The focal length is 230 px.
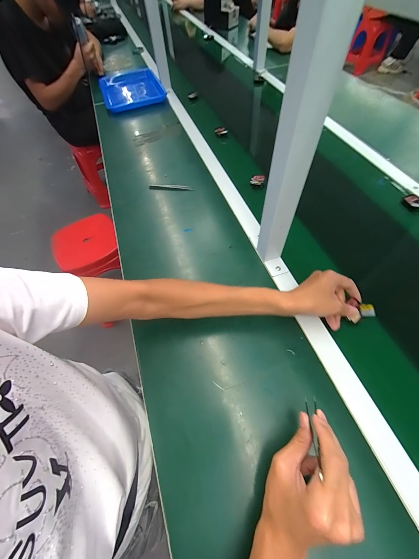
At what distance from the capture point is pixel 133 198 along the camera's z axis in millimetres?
645

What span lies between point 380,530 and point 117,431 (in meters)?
0.379

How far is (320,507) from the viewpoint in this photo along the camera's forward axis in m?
0.216

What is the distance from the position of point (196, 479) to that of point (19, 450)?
0.229 m

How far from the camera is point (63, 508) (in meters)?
0.235

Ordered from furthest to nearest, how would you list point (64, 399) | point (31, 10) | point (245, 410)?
point (31, 10)
point (245, 410)
point (64, 399)

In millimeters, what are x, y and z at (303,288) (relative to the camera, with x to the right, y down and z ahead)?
(155, 14, 382)

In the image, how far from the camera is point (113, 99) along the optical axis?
1.054m

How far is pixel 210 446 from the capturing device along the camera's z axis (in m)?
0.344

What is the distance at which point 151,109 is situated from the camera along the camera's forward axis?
0.924 meters

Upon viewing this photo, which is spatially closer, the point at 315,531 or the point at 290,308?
the point at 315,531

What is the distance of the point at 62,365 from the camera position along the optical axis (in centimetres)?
27.8

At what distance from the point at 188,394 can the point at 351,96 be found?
3.727ft

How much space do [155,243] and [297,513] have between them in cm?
50.4

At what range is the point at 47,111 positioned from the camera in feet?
3.617

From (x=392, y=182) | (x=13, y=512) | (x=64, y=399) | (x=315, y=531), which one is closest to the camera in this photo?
(x=13, y=512)

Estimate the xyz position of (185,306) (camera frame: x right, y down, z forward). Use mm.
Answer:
(-38, 43, 369)

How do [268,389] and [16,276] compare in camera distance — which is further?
[268,389]

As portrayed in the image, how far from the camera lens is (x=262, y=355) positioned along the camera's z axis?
404 mm

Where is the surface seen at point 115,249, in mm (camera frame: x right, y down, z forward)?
(-370, -116, 914)

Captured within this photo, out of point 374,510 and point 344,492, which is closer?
point 344,492

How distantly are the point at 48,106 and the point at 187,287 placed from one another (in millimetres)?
1267

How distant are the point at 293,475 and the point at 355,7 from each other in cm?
45.5
